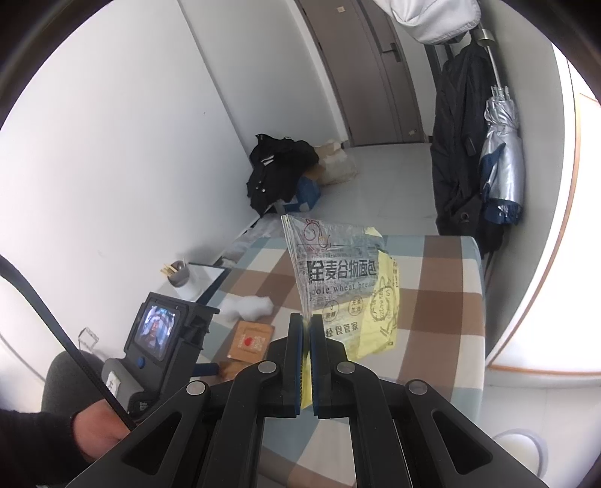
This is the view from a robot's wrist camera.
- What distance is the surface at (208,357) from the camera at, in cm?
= 31.4
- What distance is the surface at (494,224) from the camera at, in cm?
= 32.3
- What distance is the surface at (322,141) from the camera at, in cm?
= 203.0
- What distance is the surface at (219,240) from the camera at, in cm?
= 126.0
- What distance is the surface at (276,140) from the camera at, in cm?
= 142.9
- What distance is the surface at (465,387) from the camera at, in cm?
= 16.7
